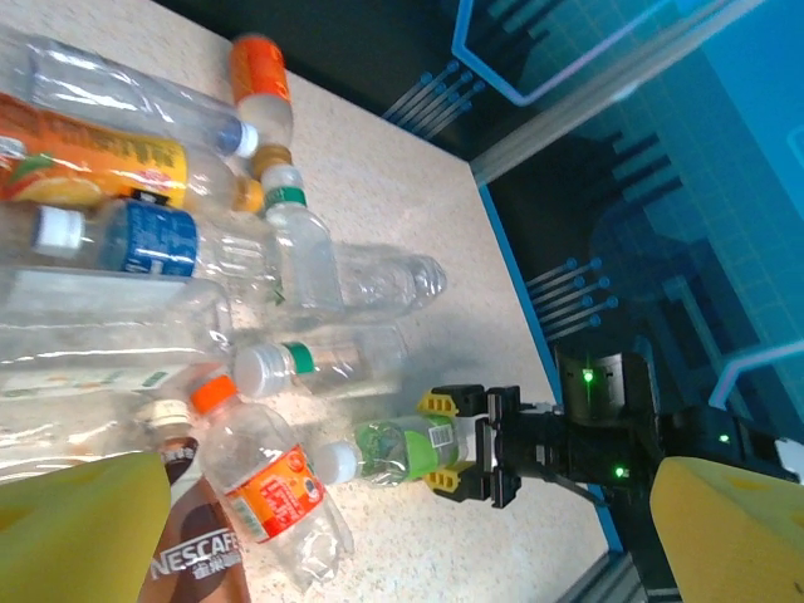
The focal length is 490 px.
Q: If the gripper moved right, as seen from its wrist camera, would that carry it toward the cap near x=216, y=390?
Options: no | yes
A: no
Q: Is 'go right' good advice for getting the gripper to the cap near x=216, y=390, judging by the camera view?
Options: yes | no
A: no
